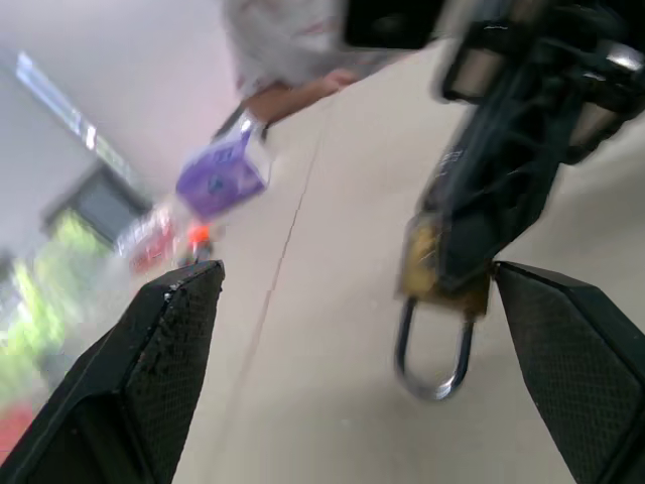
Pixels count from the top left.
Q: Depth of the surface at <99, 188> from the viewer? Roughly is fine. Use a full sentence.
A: The surface at <99, 188> lies at roughly 0.86 m from the camera.
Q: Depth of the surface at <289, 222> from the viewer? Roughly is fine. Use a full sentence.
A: Relative to the camera, the surface at <289, 222> sits at a depth of 0.42 m.
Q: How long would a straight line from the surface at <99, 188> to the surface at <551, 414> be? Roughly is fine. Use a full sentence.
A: From the surface at <99, 188> to the surface at <551, 414> it is 0.96 m.
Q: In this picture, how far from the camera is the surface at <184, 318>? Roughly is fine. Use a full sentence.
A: The estimated depth of the surface at <184, 318> from the camera is 0.08 m.
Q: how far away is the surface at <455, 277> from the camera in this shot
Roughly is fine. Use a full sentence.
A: Measured from the camera, the surface at <455, 277> is 0.10 m away.
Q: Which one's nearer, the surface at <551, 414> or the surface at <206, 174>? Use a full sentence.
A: Of the surface at <551, 414> and the surface at <206, 174>, the lower depth value goes to the surface at <551, 414>.
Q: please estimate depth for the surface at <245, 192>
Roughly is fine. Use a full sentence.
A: The distance from the camera to the surface at <245, 192> comes out to 0.51 m.
